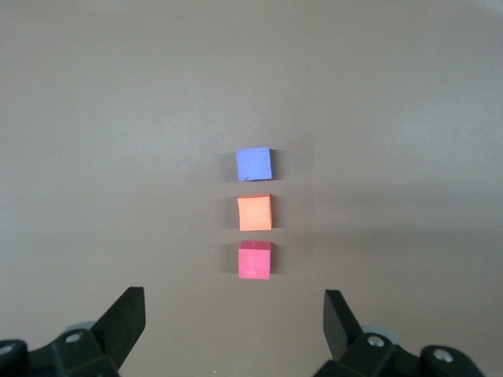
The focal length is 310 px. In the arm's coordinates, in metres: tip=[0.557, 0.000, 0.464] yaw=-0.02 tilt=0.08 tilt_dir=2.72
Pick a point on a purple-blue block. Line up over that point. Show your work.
Purple-blue block: pixel (254, 161)
Where the gripper would land: (265, 212)
Offset right in the image ≈ -0.020 m
Offset up in the image ≈ 0.097 m
Image right, in the arm's axes = (cos(yaw), sin(yaw)) = (cos(-0.02), sin(-0.02)) = (1.000, -0.020)
Image up, in the arm's axes = (-sin(yaw), cos(yaw)) = (0.020, 1.000)
Move = offset right × image right + offset up × image up = -0.020 × (1.000, -0.020) + 0.097 × (0.020, 1.000) = (-0.018, 0.097) m
New position = tip + move = (0.557, 0.000) + (-0.018, 0.097) = (0.539, 0.097) m
Distance to move = √((-0.018)² + 0.097²) = 0.099 m
Lined up before moving (within 0.02 m)? 0.099 ≥ 0.02, so no
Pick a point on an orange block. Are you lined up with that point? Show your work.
Orange block: pixel (255, 216)
Where the gripper would land: (265, 212)
Offset right in the image ≈ -0.019 m
Offset up in the image ≈ -0.006 m
Image right, in the arm's axes = (cos(yaw), sin(yaw)) = (cos(-0.02), sin(-0.02)) = (1.000, -0.020)
Image up, in the arm's axes = (-sin(yaw), cos(yaw)) = (0.020, 1.000)
Move = offset right × image right + offset up × image up = -0.019 × (1.000, -0.020) + (-0.006) × (0.020, 1.000) = (-0.019, -0.006) m
New position = tip + move = (0.557, 0.000) + (-0.019, -0.006) = (0.538, -0.006) m
Distance to move = √((-0.019)² + (-0.006)²) = 0.01992 m
Lined up (within 0.02 m)? 0.01992 < 0.02, so yes
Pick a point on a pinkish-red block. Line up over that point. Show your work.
Pinkish-red block: pixel (254, 251)
Where the gripper would land: (265, 212)
Offset right in the image ≈ -0.023 m
Offset up in the image ≈ -0.075 m
Image right, in the arm's axes = (cos(yaw), sin(yaw)) = (cos(-0.02), sin(-0.02)) = (1.000, -0.020)
Image up, in the arm's axes = (-sin(yaw), cos(yaw)) = (0.020, 1.000)
Move = offset right × image right + offset up × image up = -0.023 × (1.000, -0.020) + (-0.075) × (0.020, 1.000) = (-0.025, -0.075) m
New position = tip + move = (0.557, 0.000) + (-0.025, -0.075) = (0.532, -0.075) m
Distance to move = √((-0.025)² + (-0.075)²) = 0.079 m
Lined up before moving (within 0.02 m)? 0.079 ≥ 0.02, so no
